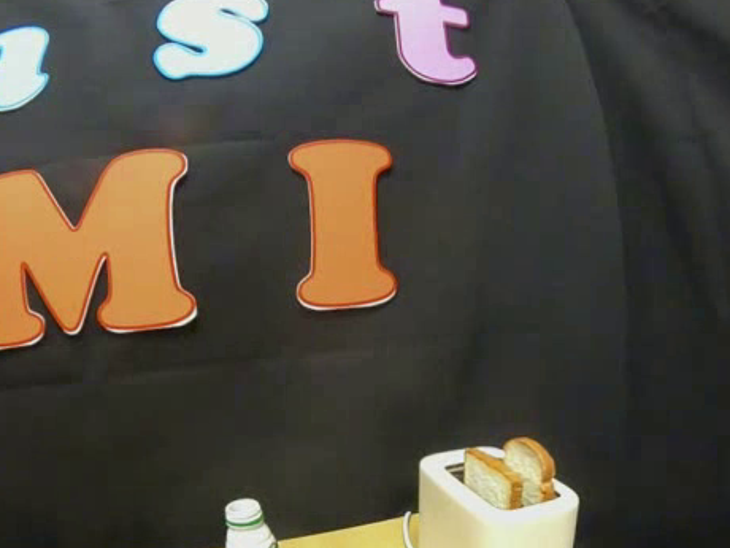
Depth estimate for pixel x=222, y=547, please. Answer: 0.738 m
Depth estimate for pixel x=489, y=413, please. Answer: 0.870 m
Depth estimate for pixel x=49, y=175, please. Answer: 0.701 m
